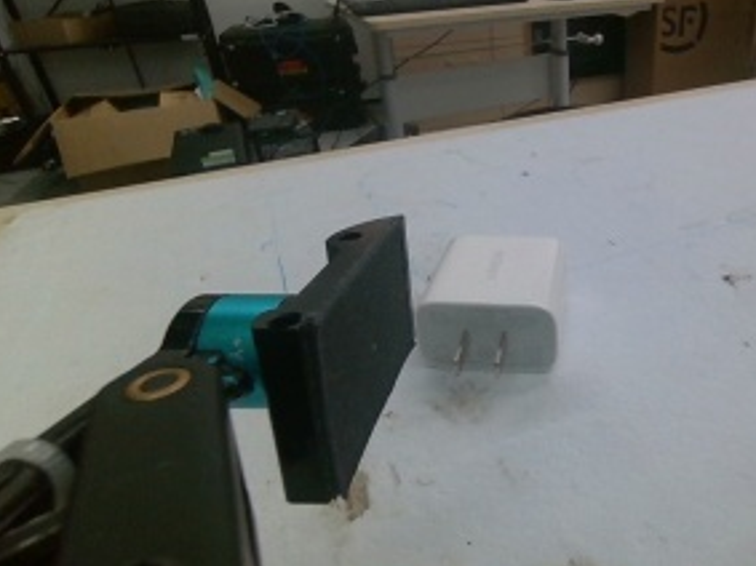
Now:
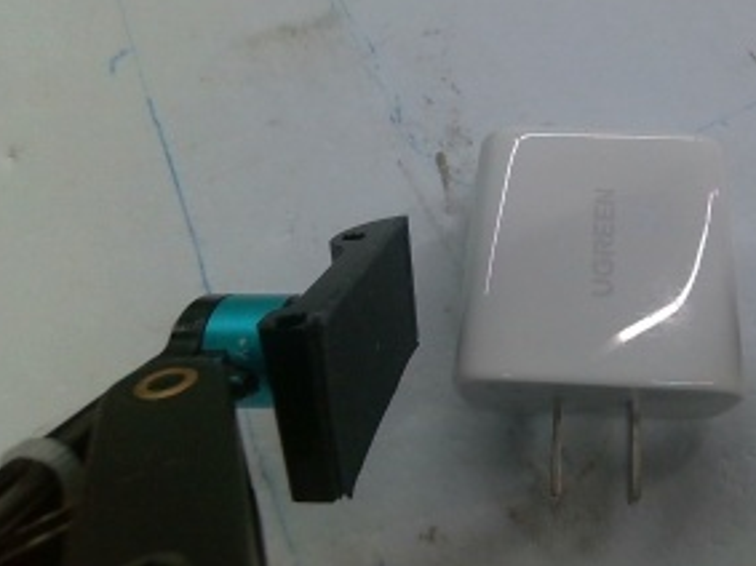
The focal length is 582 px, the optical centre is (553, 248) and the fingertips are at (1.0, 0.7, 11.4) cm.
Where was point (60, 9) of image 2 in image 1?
[242, 227]
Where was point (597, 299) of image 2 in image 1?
[488, 280]
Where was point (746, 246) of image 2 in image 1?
[586, 307]
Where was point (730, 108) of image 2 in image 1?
[593, 260]
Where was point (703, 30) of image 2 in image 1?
[584, 232]
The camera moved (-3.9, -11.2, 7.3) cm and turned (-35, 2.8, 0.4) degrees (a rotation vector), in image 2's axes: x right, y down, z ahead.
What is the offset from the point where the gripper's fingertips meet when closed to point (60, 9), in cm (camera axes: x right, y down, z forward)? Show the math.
In image 1: (242, 227)
Lens distortion: small
Without the rotation = (242, 227) rotated by (35, -2.8, -0.4) degrees = (116, -197)
Shift in y = -197 − 9 = -206 px
Pixels from centre = -197 − 248 = -445 px
Depth = (focal length × move down − pixels from centre × move ahead) / shift = (582 × (-11.2) − (-445) × 7.3) / (-206) = (-6518.4 − (-3248.5)) / (-206) = -3269.9 / (-206) = 15.9 cm
Right of the camera = (x − centre x) × depth / focal length = (60 − 553) × 15.9 / 582 = -13.5 cm
Down from the camera = (y − centre y) × depth / focal length = (9 − 248) × 15.9 / 582 = -6.5 cm
From the fingertips = (right, down, depth) − fingertips = (-13.5, -6.5, 15.9) − (1.0, 0.7, 11.4) = (-14.5, -7.2, 4.5) cm
Between the fingers? no
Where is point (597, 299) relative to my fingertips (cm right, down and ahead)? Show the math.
In image 1: (488, 280)
Lens distortion: small
Without the rotation = (488, 280) rotated by (35, -2.8, -0.4) degrees = (443, -114)
Shift in y = -114 − 299 = -413 px
Pixels from centre = -114 − 248 = -362 px
Depth = (focal length × move down − pixels from centre × move ahead) / shift = (582 × (-11.2) − (-362) × 7.3) / (-413) = (-6518.4 − (-2642.6)) / (-413) = -3875.8 / (-413) = 9.4 cm
Right of the camera = (x − centre x) × depth / focal length = (597 − 553) × 9.4 / 582 = 0.7 cm
Down from the camera = (y − centre y) × depth / focal length = (299 − 248) × 9.4 / 582 = 0.8 cm
From the fingertips = (right, down, depth) − fingertips = (0.7, 0.8, 9.4) − (1.0, 0.7, 11.4) = (-0.3, 0.1, -2.0) cm
Between the fingers? yes
